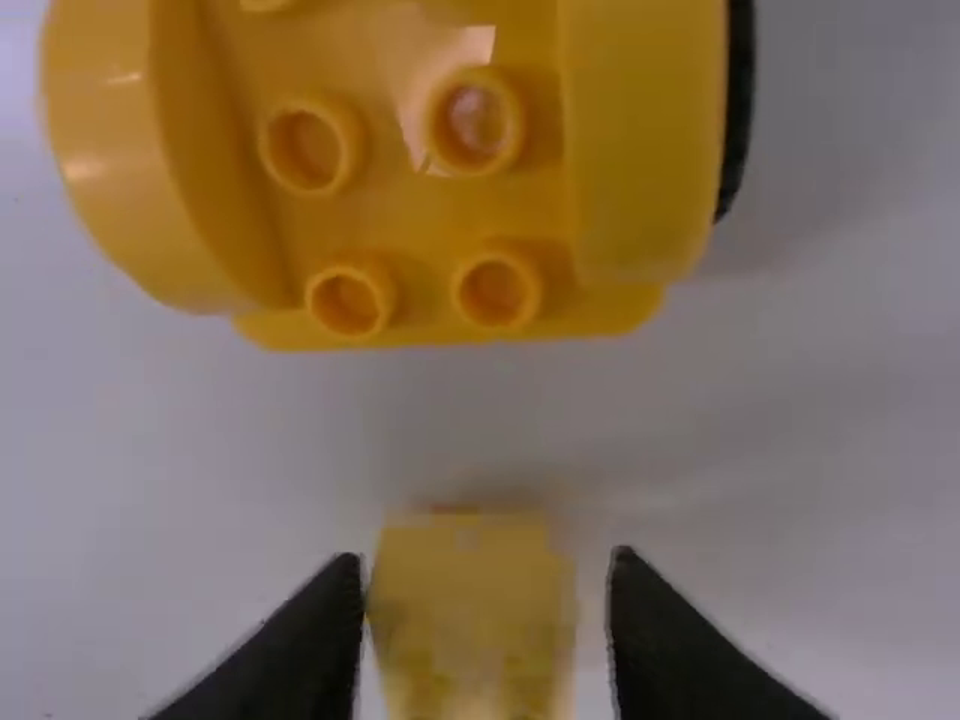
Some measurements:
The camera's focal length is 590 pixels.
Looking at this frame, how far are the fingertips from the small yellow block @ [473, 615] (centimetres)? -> ~1.2 centimetres
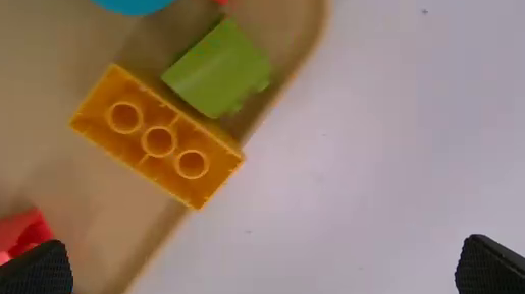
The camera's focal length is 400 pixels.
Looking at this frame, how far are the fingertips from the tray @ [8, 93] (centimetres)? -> ~13.9 centimetres
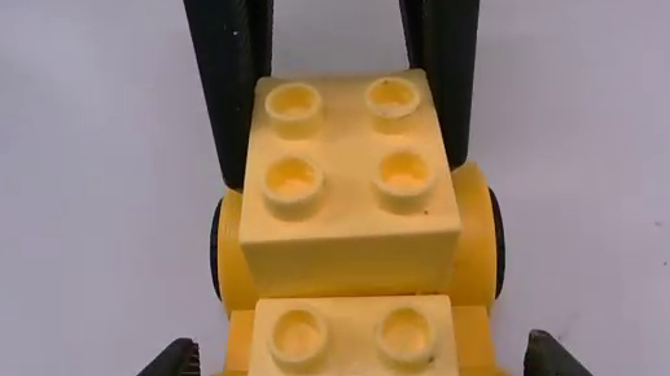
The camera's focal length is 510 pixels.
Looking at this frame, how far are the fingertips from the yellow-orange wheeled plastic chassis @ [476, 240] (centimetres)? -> ~3.3 centimetres
